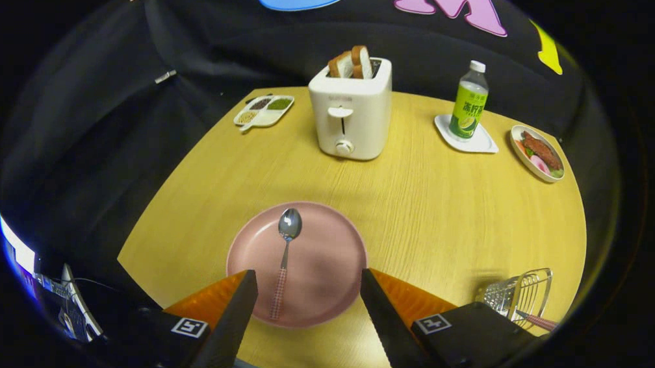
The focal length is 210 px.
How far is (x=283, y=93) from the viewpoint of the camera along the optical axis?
2.213 ft

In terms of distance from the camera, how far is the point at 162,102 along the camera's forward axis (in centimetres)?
64.2

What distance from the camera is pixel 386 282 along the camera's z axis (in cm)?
12.2

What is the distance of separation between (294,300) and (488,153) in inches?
19.69

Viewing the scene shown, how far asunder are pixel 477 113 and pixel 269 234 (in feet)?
1.530

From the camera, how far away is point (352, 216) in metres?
0.324

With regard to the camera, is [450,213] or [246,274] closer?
[246,274]

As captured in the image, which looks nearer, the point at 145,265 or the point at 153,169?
the point at 145,265

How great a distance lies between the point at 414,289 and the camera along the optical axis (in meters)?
0.108

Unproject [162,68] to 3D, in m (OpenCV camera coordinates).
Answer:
(-0.686, -0.592, 0.567)

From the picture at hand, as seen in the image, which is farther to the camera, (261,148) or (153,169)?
(153,169)

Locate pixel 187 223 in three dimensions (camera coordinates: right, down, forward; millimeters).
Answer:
(-274, 87, 347)

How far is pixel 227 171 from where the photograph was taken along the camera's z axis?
16.91 inches

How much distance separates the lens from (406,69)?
1.780 ft

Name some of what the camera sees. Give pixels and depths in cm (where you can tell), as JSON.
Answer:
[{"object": "divided snack dish", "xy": [264, 111], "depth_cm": 56.0}, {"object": "green bottle", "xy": [469, 103], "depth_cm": 31.7}, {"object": "checked handle", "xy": [539, 322]}, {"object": "wire cutlery holder", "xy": [522, 292]}, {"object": "white toaster", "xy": [350, 117], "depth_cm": 31.7}, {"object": "pink plate", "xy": [324, 275], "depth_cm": 26.2}]

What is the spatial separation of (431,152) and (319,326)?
398 mm

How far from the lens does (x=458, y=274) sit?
23.5 cm

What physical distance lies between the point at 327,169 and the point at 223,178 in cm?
22.1
